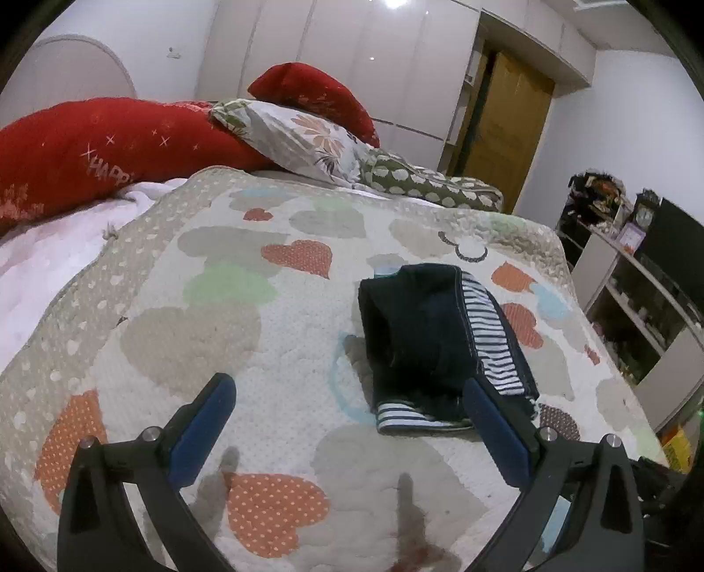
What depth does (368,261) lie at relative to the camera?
0.357m

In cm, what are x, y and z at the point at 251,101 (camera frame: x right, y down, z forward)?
(-24.7, -49.0, 52.0)

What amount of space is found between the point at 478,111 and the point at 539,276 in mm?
2555

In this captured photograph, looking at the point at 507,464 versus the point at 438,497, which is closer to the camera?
the point at 507,464

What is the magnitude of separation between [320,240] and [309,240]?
0.055ft

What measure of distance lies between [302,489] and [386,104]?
222.4 centimetres

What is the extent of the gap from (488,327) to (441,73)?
2.208 meters

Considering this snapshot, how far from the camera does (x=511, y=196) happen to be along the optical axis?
2.616 meters

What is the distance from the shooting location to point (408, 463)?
155 mm

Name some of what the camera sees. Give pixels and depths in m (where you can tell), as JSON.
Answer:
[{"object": "long red pillow", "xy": [101, 145]}, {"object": "white blanket", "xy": [40, 264]}, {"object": "wooden door", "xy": [506, 132], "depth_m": 2.110}]

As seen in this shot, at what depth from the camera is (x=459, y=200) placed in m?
0.670

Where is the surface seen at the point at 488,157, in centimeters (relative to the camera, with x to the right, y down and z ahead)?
(146.0, -145.1, 229.9)

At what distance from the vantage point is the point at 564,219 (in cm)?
164.9

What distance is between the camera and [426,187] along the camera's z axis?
660 mm

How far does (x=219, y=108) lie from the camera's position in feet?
1.560

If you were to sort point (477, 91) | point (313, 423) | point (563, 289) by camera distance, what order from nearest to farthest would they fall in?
1. point (313, 423)
2. point (563, 289)
3. point (477, 91)

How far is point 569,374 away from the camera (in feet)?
0.829

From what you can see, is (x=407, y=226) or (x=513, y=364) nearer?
(x=513, y=364)
